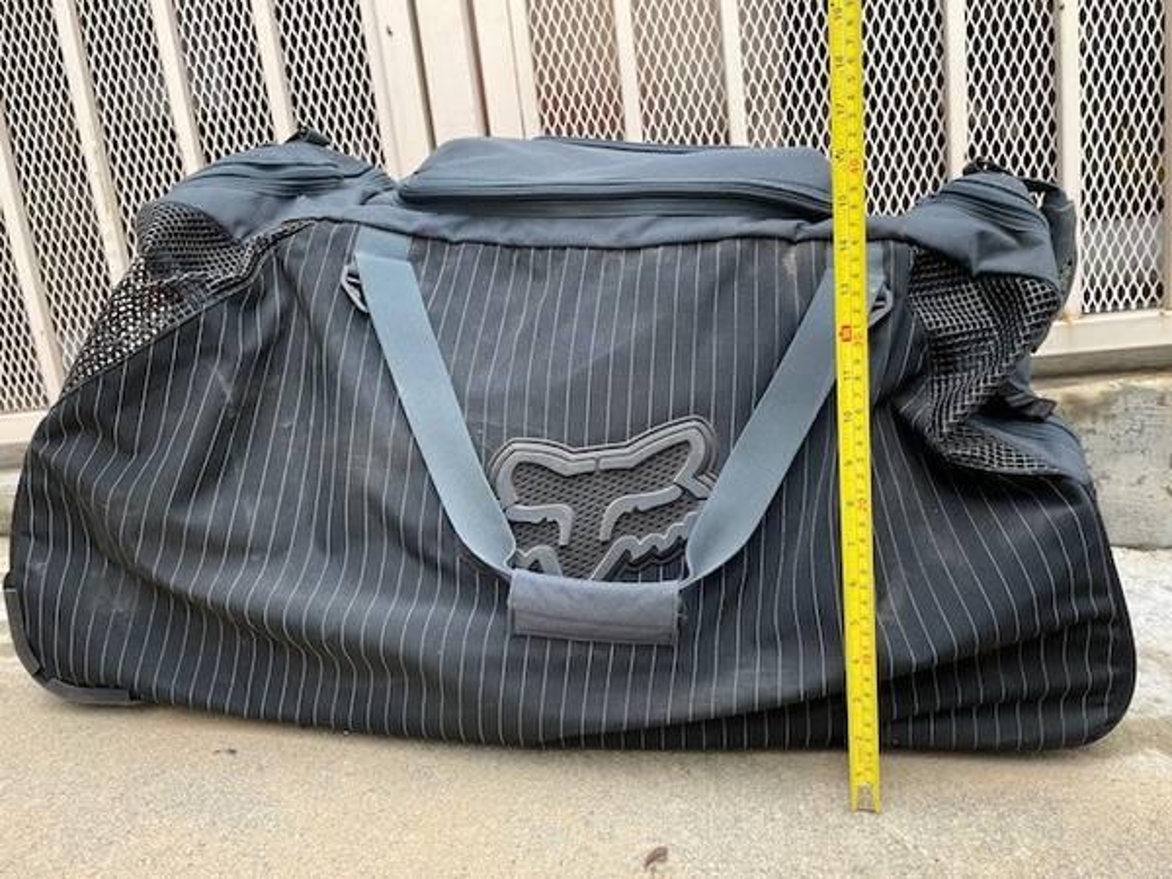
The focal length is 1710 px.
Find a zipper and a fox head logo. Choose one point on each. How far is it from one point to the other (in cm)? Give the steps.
Zipper: pixel (614, 200), depth ≈ 107.8 cm
Fox head logo: pixel (606, 499), depth ≈ 102.3 cm
Difference across the image ≈ 18.7 cm
Depth difference = 107.8 − 102.3 = 5.5 cm
Straight-line distance = √(difference across the image² + depth difference²) = √(18.7² + 5.5²) = 19.5 cm
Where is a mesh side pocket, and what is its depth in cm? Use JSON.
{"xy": [167, 282], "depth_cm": 109.0}
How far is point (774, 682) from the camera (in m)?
1.00
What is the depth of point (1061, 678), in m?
1.00
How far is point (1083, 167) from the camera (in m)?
1.31
